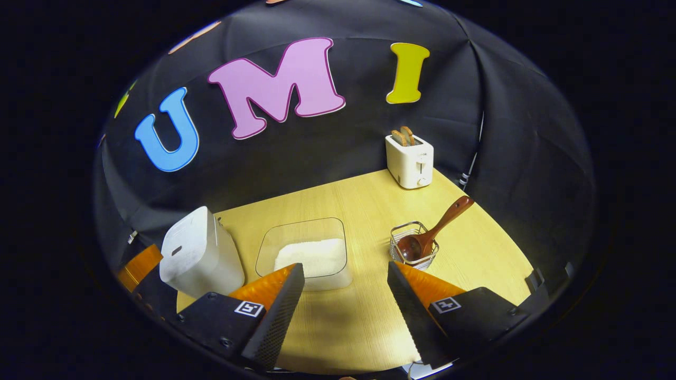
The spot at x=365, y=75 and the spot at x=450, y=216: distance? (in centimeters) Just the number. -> 49
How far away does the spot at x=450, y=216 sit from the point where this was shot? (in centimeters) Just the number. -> 23
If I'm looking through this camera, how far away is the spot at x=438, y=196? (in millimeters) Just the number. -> 517
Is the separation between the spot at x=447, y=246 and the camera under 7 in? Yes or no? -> No.
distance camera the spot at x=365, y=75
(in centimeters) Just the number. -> 39
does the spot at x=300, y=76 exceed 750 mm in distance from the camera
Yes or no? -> No.
